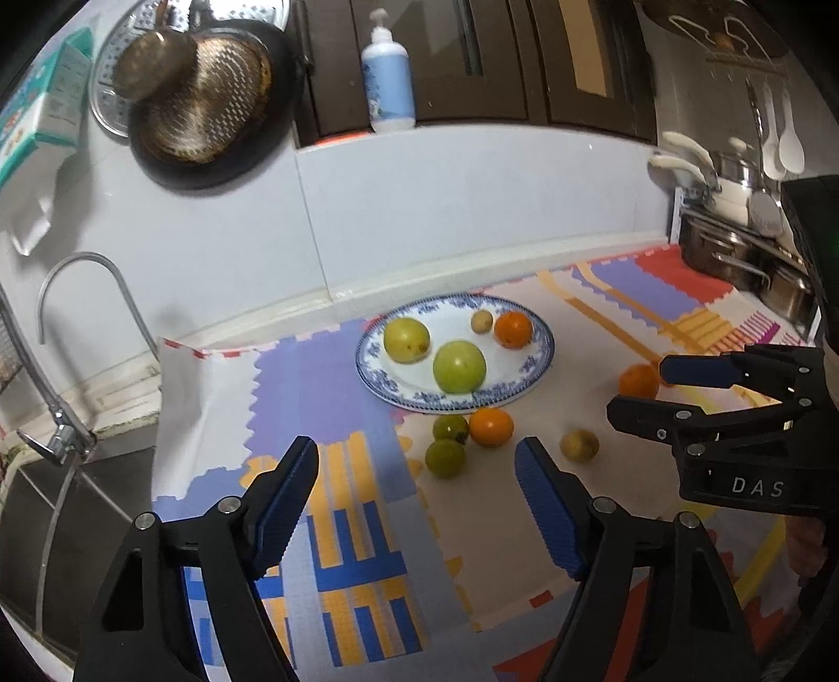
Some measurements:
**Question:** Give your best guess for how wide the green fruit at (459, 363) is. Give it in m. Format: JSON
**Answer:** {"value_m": 0.048}

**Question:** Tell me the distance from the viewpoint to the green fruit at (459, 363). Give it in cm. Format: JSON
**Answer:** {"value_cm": 28.1}

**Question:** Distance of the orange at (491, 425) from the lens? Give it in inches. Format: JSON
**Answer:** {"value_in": 9.3}

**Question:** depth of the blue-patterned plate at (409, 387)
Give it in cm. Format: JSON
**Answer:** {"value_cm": 31.0}

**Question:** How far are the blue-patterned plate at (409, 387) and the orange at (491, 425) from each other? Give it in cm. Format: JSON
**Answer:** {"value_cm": 10.0}

